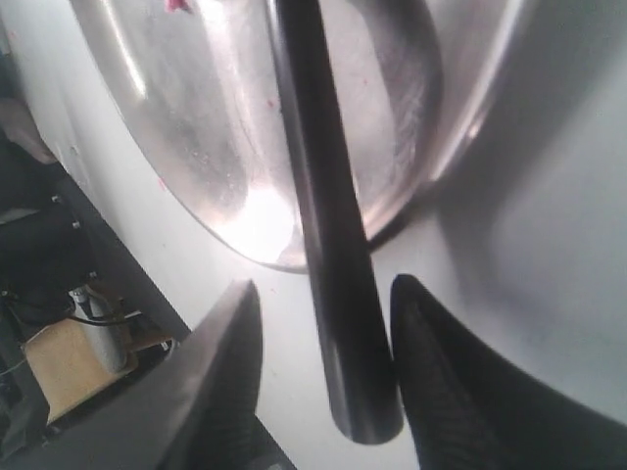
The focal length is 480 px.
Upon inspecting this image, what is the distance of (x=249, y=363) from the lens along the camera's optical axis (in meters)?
0.115

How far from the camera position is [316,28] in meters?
0.109

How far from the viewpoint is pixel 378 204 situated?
0.441 feet

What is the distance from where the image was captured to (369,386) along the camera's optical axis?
0.343 feet

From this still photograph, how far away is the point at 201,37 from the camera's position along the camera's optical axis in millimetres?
188

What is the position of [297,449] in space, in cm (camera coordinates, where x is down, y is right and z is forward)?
(12.8, -0.8, 26.4)

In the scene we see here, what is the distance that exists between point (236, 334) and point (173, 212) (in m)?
0.224

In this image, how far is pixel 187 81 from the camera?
0.682ft

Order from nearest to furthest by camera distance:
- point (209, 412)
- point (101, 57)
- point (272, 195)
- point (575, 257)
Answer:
point (209, 412) → point (575, 257) → point (272, 195) → point (101, 57)

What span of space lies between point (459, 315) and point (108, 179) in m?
0.366

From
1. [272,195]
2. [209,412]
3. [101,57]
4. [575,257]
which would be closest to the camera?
[209,412]

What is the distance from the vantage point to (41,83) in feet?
1.727

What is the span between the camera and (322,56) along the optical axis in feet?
0.356

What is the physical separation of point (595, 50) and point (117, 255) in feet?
1.563

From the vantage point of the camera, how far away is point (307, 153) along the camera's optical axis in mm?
107

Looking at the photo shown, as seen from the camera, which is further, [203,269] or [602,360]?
[203,269]

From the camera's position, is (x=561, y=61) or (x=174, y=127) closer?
(x=561, y=61)

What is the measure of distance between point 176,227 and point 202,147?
4.50 inches

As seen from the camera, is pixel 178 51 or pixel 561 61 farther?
pixel 178 51

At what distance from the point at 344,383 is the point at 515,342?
0.048 meters

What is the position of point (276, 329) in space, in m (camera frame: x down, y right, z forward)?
(0.057, -0.017, 0.237)

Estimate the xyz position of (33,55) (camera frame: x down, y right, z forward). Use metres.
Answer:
(-0.167, -0.293, 0.513)

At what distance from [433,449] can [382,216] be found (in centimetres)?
6.1
